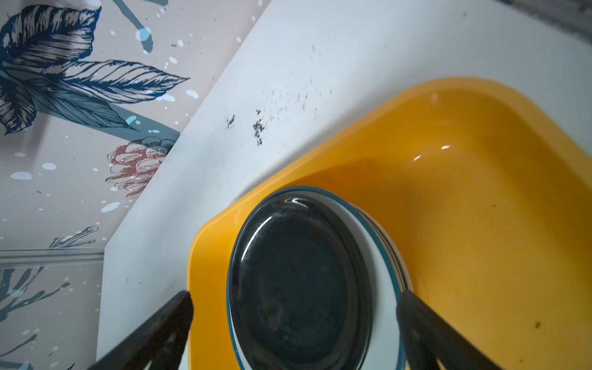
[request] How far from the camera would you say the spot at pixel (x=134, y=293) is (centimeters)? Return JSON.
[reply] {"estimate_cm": 54.1}
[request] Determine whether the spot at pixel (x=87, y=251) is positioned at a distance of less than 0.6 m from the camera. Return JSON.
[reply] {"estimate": false}
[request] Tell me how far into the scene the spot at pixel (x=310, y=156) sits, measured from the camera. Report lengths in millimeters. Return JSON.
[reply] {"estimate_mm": 191}
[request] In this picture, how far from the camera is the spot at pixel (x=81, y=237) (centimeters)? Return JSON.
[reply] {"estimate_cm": 72.3}
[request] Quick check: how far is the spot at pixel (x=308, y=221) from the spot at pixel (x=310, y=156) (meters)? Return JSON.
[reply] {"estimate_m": 0.056}
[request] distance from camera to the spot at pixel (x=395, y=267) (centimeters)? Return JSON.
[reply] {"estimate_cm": 14.3}
